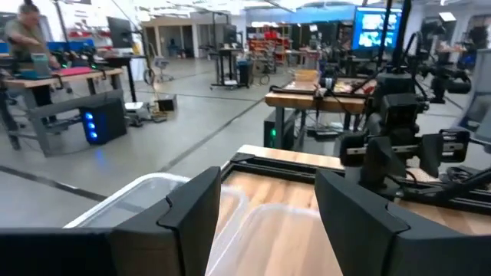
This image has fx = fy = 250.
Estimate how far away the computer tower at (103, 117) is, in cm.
311.8
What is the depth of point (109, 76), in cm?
333.1
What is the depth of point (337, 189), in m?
0.085
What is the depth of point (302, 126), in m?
2.624
